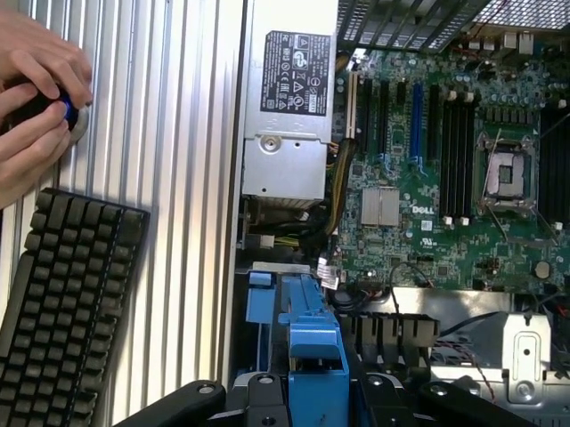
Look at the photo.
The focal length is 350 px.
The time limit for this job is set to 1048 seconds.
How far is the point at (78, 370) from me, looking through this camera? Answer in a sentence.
Measured from the camera, the point at (78, 370) is 37.8 cm away.
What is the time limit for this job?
1048 seconds
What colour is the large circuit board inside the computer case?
Green
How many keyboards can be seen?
There is one keyboard.
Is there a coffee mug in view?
No
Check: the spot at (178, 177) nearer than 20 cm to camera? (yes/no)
No
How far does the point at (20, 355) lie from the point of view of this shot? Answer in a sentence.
Measured from the camera, the point at (20, 355) is 37.4 cm away.
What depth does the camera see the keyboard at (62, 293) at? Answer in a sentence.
The camera's distance to the keyboard at (62, 293) comes out to 38.2 cm.
